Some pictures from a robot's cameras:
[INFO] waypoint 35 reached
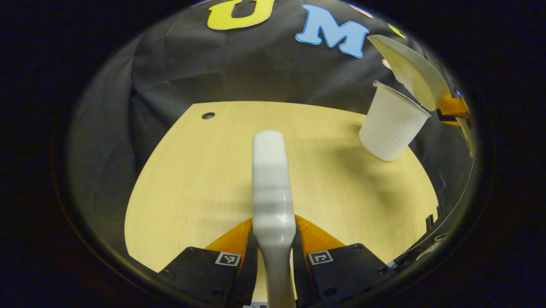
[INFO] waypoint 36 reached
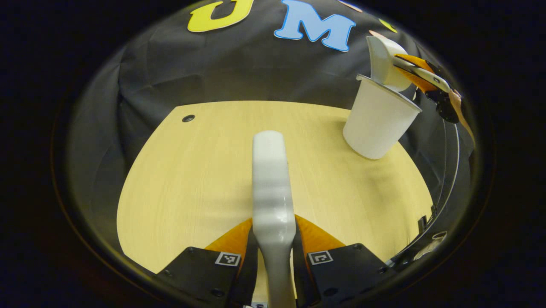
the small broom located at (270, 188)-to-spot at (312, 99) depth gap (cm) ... 51.1
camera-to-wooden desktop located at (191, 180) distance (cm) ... 28.9
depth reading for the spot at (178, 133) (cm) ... 40.7
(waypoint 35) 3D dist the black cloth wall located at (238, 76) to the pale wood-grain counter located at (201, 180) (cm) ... 53.0
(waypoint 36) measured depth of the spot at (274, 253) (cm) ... 8.9
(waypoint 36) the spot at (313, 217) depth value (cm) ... 25.1
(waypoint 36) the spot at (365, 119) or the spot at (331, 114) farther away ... spot at (331, 114)
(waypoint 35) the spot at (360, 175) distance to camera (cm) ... 35.2
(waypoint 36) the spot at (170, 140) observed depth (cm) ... 38.4
